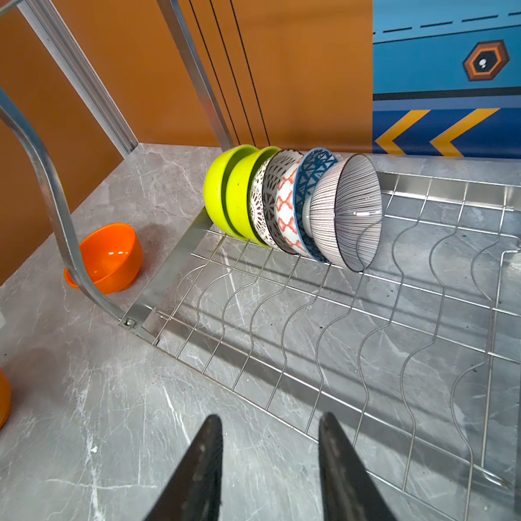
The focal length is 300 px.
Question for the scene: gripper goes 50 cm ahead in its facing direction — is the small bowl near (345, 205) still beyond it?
no
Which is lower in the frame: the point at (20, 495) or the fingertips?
the point at (20, 495)
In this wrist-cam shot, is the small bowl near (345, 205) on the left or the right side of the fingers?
right
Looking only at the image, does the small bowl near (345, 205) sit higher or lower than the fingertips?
higher
